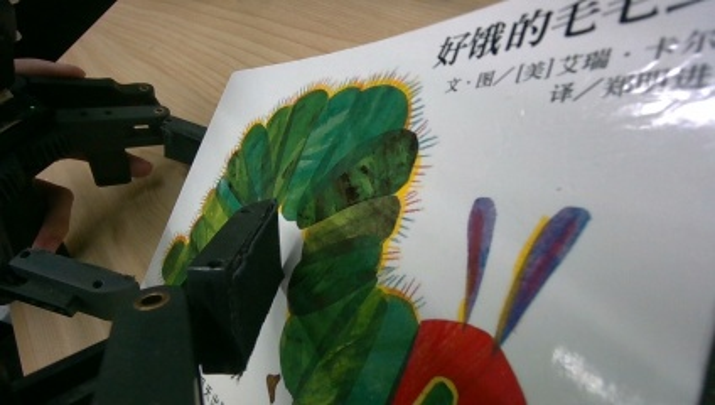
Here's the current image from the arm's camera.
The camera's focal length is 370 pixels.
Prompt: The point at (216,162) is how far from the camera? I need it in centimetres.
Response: 18.2 cm.

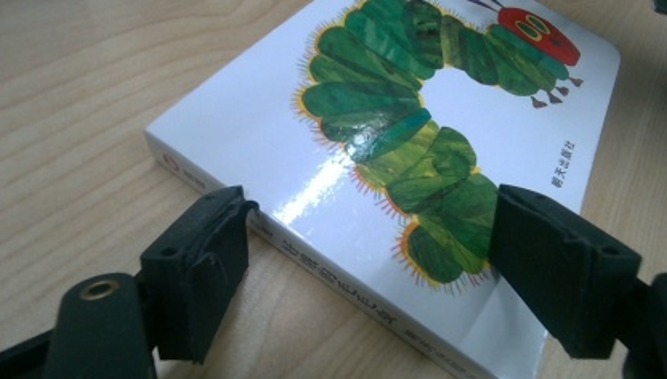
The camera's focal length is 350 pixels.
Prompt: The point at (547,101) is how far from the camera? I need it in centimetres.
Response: 15.7 cm.

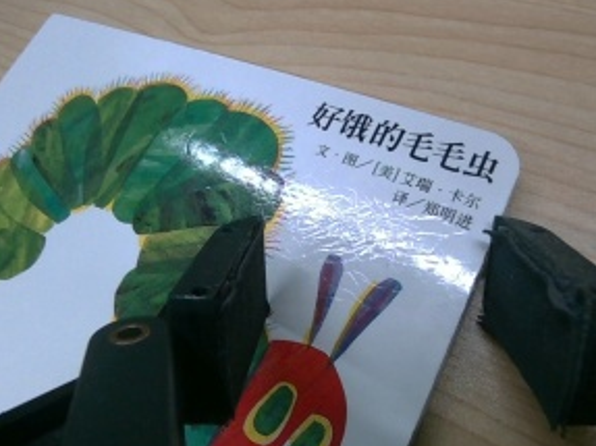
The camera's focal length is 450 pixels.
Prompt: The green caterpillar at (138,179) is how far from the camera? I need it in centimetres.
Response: 14.3 cm.

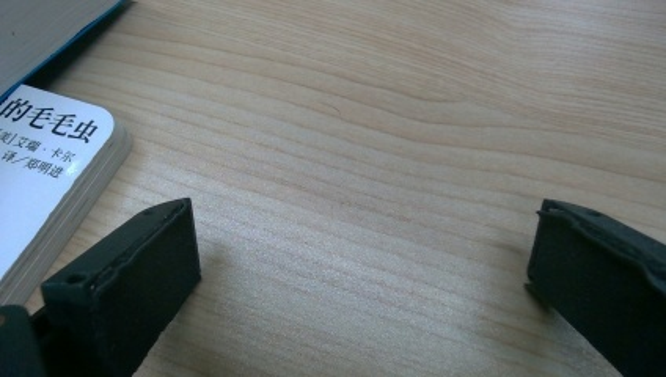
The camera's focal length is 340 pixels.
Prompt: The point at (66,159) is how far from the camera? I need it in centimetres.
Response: 9.9 cm.

